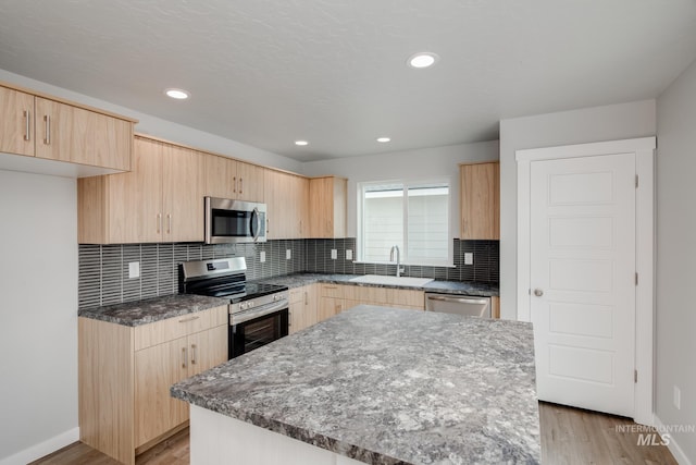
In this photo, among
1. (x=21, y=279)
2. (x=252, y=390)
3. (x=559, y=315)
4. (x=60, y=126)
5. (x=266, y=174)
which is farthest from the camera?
(x=266, y=174)

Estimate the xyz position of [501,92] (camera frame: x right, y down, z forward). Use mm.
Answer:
(1090, -994, 2355)

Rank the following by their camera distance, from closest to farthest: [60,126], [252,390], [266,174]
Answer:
1. [252,390]
2. [60,126]
3. [266,174]

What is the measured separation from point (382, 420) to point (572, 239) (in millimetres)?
2575

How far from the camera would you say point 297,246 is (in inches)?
187

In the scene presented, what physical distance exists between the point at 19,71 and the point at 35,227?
0.97 meters

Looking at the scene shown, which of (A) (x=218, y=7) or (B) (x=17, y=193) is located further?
(B) (x=17, y=193)

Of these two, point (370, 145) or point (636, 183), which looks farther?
point (370, 145)

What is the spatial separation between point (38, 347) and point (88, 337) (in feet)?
0.90

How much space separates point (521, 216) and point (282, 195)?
253 cm

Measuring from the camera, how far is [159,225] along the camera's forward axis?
2.58m

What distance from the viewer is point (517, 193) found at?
2.92m

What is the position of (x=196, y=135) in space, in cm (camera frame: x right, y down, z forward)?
(-148, -94, 324)

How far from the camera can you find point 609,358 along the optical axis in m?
2.65

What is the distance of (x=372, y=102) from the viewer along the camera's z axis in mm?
2555

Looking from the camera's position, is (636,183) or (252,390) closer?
(252,390)

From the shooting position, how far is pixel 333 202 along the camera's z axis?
428 cm

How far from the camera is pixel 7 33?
162 cm

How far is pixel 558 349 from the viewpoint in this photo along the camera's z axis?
281 cm

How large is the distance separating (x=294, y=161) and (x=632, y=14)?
381 centimetres

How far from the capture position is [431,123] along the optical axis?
307cm

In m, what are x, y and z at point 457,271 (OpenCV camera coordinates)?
(1.27, 0.46, 3.88)

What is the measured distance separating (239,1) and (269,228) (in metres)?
2.57
